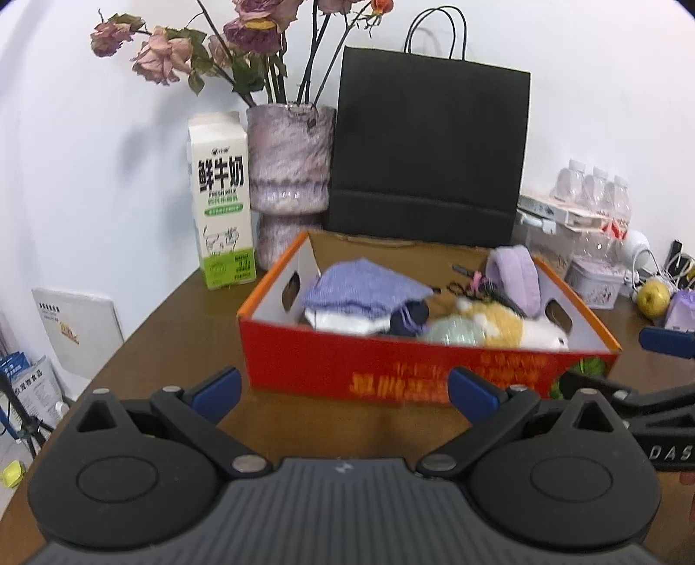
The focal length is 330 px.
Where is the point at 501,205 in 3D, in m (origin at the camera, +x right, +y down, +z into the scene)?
(0.206, -0.111, 0.383)

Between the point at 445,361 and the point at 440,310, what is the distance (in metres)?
0.183

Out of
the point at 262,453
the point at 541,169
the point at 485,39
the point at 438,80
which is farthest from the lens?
the point at 541,169

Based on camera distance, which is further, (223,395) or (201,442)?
(223,395)

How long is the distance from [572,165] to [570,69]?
0.611 feet

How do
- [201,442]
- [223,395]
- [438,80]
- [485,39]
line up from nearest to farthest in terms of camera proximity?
[201,442]
[223,395]
[438,80]
[485,39]

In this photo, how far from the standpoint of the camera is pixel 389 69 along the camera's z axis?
337 mm

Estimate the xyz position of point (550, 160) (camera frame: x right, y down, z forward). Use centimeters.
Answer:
(36.0, -22.7, 45.3)

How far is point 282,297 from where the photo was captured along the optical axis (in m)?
0.314

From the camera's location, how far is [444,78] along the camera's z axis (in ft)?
1.088

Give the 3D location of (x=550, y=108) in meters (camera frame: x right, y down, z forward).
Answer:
(0.352, -0.312, 0.410)

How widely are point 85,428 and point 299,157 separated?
1.229 feet

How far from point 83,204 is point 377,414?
75.3 cm

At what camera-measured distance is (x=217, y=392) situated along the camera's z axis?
0.371 ft

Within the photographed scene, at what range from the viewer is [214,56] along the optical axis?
34.6cm

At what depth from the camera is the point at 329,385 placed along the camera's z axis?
0.245 m

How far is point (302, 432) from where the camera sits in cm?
22.3

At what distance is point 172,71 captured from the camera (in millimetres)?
256

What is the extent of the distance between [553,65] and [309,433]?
0.641 m

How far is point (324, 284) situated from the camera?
0.301 meters

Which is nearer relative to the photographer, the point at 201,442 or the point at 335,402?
the point at 201,442

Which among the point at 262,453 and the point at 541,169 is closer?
the point at 262,453

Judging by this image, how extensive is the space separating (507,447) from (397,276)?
0.303m
